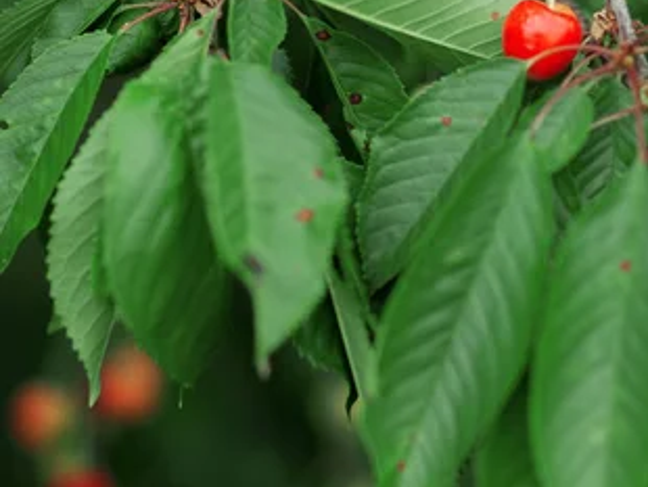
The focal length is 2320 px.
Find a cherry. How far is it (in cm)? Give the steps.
Pixel: (542, 36)
Edges: (508, 13), (573, 57)
Size in the image = √((573 - 508)² + (57 - 13)²) = 78 px
True size ≈ 2.0 cm
Distance = focal length × true size / size in the image = 2320 × 2.0 / 78 = 59.5 cm
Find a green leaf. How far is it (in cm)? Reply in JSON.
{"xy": [611, 364], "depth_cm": 50.7}
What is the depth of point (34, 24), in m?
0.635
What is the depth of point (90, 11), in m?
0.615
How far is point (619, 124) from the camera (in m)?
0.574
